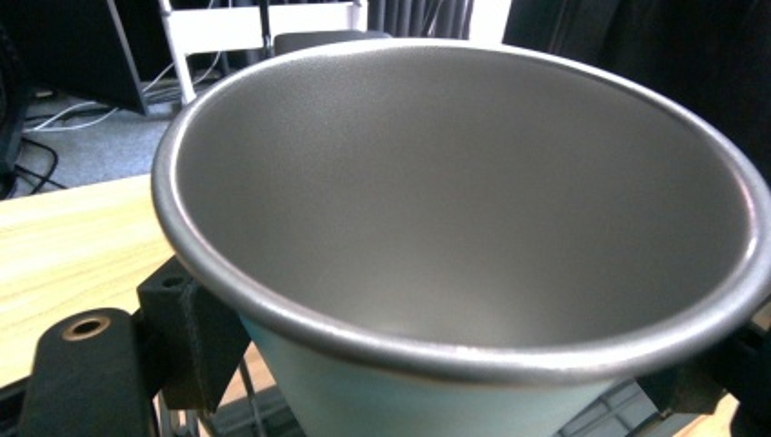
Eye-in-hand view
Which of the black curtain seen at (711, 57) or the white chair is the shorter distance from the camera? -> black curtain
